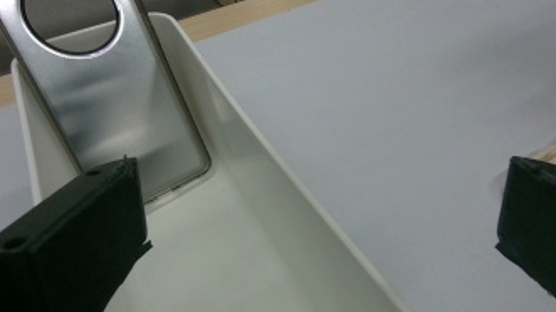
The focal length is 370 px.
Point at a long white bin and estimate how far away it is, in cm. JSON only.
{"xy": [254, 274], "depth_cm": 21.6}
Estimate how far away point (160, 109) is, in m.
0.247
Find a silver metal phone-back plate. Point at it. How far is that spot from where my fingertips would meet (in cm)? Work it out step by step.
Where the fingertips would meet: at (323, 167), depth ≈ 11.4 cm
Silver metal phone-back plate: at (108, 91), depth ≈ 23.1 cm
Ahead = object depth − fingertip depth = 23.1 − 11.4 = 11.7 cm
Right of the fingertips ≈ -12.7 cm
Down from the fingertips ≈ -4.0 cm
Straight-line distance = √(ahead² + right² + down²) = √(11.7² + (-12.7)² + (-4.0)²) = 17.7 cm
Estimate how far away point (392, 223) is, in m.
0.239
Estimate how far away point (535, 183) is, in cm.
7.9
